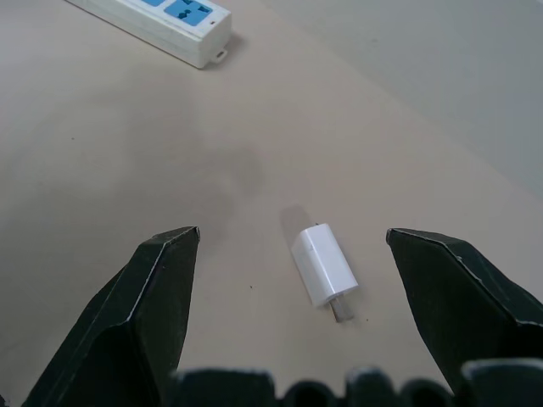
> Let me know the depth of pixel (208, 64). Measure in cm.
32.0 centimetres.
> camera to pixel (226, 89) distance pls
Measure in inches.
12.3 inches.
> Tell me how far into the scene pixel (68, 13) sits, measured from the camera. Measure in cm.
31.3 centimetres.
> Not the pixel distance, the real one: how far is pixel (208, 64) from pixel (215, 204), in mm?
152 millimetres.
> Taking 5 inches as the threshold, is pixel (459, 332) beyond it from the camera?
No.
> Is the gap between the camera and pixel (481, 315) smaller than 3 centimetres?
No.
